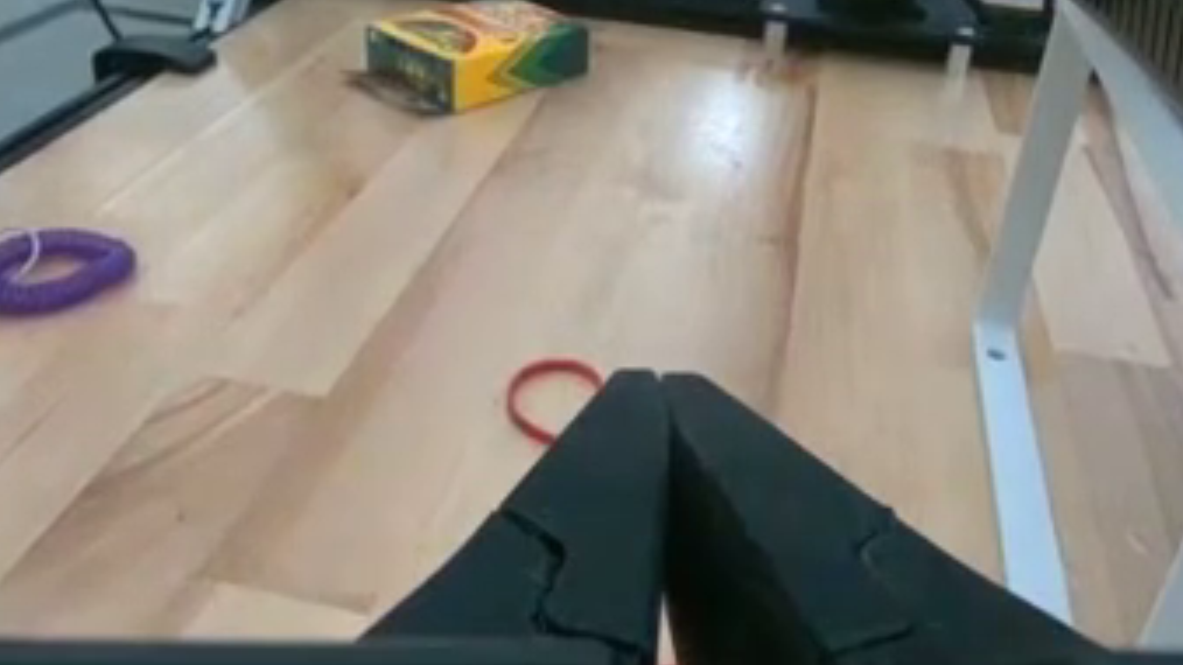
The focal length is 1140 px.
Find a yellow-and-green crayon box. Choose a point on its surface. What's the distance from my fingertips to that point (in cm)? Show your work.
Where the fingertips would meet: pixel (678, 416), depth ≈ 10.9 cm
Yellow-and-green crayon box: pixel (463, 54), depth ≈ 57.0 cm
Forward = object depth - fingertip depth = 57.0 - 10.9 = 46.1 cm
Right of the fingertips ≈ -6.2 cm
Down from the fingertips ≈ -10.2 cm
Straight-line distance = √(forward² + right² + down²) = √(46.1² + (-6.2)² + (-10.2)²) = 47.6 cm
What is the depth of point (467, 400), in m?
0.362
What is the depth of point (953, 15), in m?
0.686
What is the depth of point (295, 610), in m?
0.283
